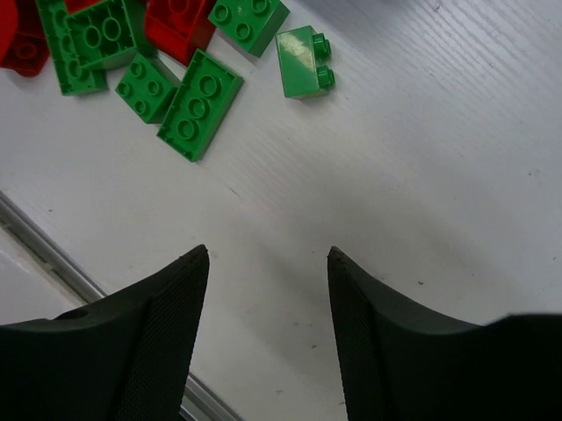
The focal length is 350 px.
[request] In the left-right direction, how far is the green lego at (209, 88) from the fingers? No need to be exact.
[reply] left: 40 mm
[request] if the hand moves 200 mm straight ahead, does it still fall short of the long green brick at (76, 81)
[reply] nope
[request] find the forward offset of the small square green brick at (147, 87) from the fingertips along the gripper's axis
No need to be exact.
[reply] 115 mm
[request] lateral delta fingertips to the small square green brick at (147, 87)
No need to be exact.
[reply] left: 78 mm
[request] Is the long green brick at (76, 81) right of the gripper or left of it?
[reply] left
